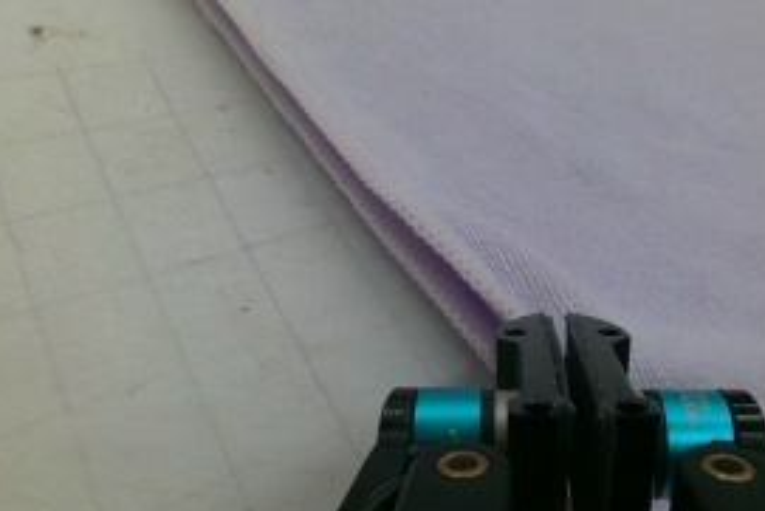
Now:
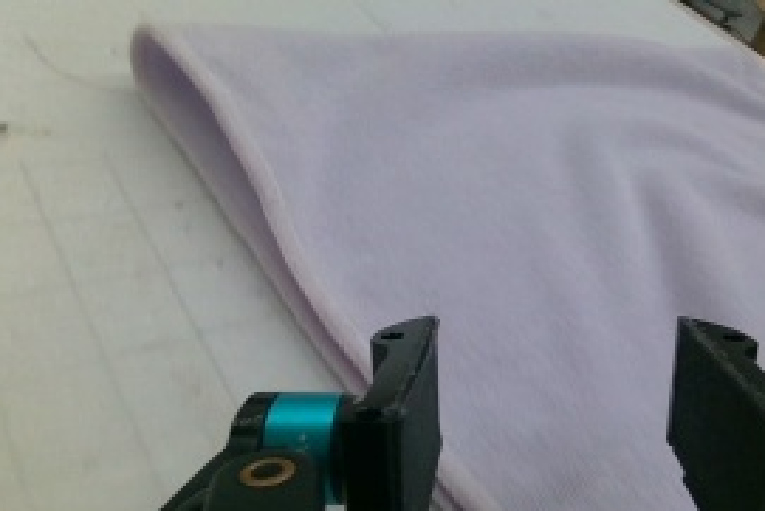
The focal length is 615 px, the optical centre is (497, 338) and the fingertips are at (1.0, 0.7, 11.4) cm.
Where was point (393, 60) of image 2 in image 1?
out of view
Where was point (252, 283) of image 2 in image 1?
[303, 191]
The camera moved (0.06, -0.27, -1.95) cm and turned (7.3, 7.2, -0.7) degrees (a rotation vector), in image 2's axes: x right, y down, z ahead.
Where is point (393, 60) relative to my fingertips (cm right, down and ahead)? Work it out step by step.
Same point in image 1: out of view, so can't triangulate
Depth by eye ≈ 24.3 cm
Right of the camera = (x − centre x) × depth / focal length = (393 − 497) × 24.3 / 615 = -4.1 cm
Down from the camera = (y − centre y) × depth / focal length = (60 − 338) × 24.3 / 615 = -11.0 cm
From the fingertips = (right, down, depth) − fingertips = (-4.1, -11.0, 24.3) − (1.0, 0.7, 11.4) = (-5.1, -11.7, 12.9) cm
Would closing now pinch that exact spot? no
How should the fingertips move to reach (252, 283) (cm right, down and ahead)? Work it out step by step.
Same point in image 1: (303, 191)
Lens distortion: small
Corrected for the turn = (303, 191) rotated by (-7.3, -7.2, 0.7) degrees = (221, 264)
Shift in x = 221 − 252 = -31 px
Pixels from centre = 221 − 497 = -276 px
Depth = (focal length × move right − pixels from centre × move ahead) / shift = (615 × 0.06 − (-276) × (-1.95)) / (-31) = (36.9 − 538.2) / (-31) = -501.3 / (-31) = 16.2 cm
Right of the camera = (x − centre x) × depth / focal length = (252 − 497) × 16.2 / 615 = -6.5 cm
Down from the camera = (y − centre y) × depth / focal length = (283 − 338) × 16.2 / 615 = -1.4 cm
From the fingertips = (right, down, depth) − fingertips = (-6.5, -1.4, 16.2) − (1.0, 0.7, 11.4) = (-7.5, -2.1, 4.8) cm
Would closing now pinch that exact spot? no
